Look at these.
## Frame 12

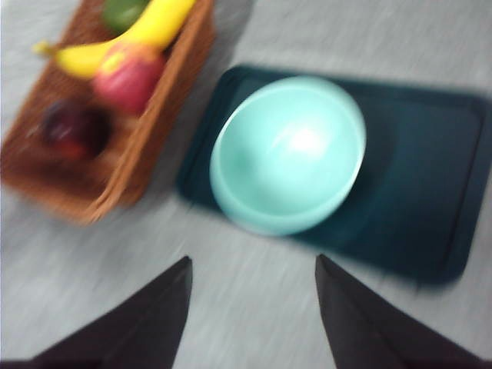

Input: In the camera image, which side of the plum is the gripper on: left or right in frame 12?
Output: right
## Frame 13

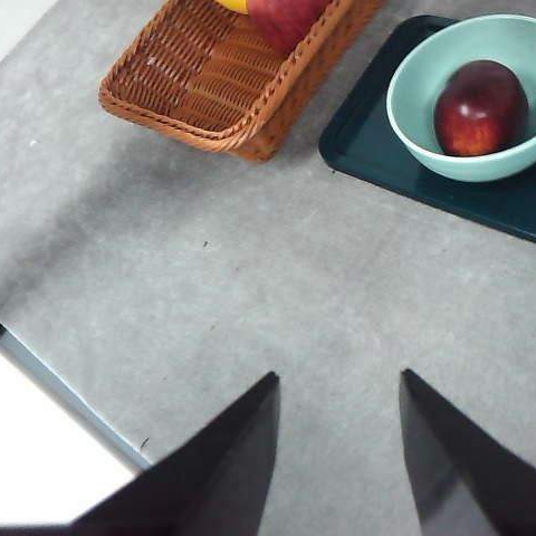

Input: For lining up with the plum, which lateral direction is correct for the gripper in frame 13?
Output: right
